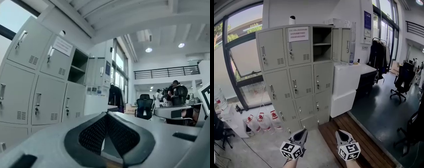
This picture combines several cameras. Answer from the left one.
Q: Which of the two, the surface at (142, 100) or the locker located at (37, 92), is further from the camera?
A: surface at (142, 100)
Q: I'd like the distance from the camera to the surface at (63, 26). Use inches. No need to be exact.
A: 41
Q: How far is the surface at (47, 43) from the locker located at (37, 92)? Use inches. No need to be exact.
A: 18
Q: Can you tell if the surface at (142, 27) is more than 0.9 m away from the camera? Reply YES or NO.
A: YES
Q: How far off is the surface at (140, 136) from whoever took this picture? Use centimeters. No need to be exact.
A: 6
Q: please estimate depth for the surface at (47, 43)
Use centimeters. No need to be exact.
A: 53
